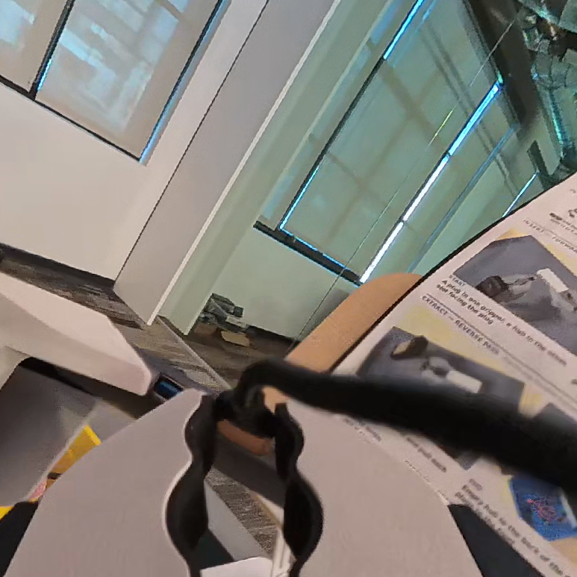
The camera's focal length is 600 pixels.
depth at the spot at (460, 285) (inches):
20.6
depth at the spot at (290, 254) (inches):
195.9
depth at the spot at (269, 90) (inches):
138.7
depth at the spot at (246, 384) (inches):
5.4
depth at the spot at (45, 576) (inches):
2.9
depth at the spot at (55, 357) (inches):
5.2
